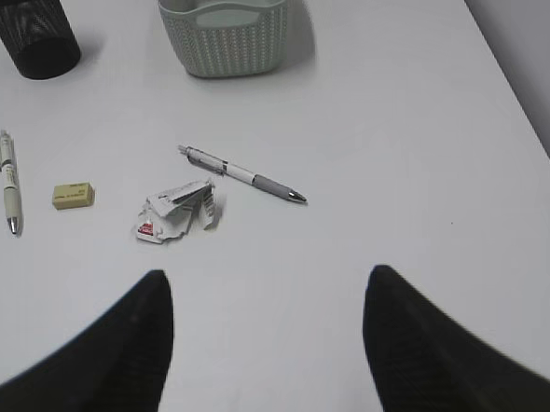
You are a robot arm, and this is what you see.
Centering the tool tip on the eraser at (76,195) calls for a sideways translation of 17.3 cm to the left.
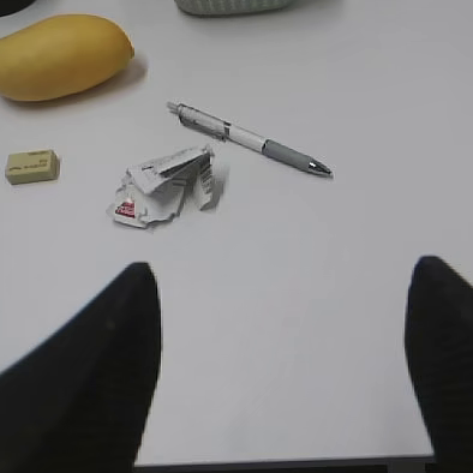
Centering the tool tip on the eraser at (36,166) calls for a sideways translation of 17.4 cm to the left.
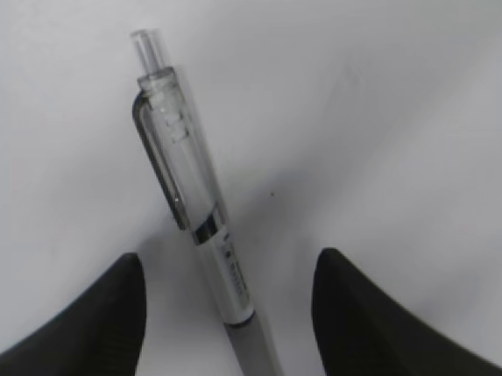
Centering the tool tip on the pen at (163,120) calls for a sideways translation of 1.8 cm to the left.
